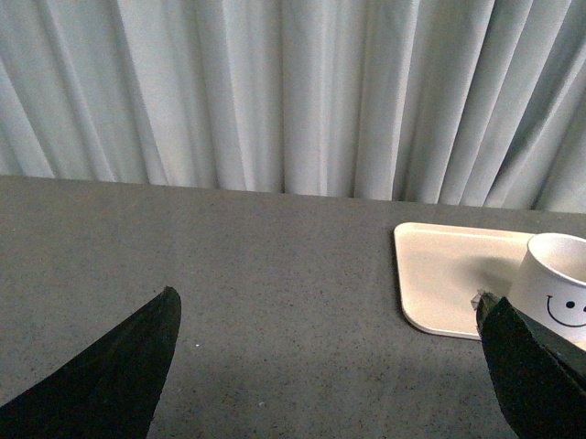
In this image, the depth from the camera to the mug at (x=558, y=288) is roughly 359 millimetres.
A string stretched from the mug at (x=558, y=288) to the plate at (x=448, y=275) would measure 142 millimetres.
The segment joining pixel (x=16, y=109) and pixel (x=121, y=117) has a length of 189 millimetres.
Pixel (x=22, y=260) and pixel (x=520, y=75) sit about 758 millimetres from each other.
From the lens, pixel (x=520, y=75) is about 517 millimetres away.
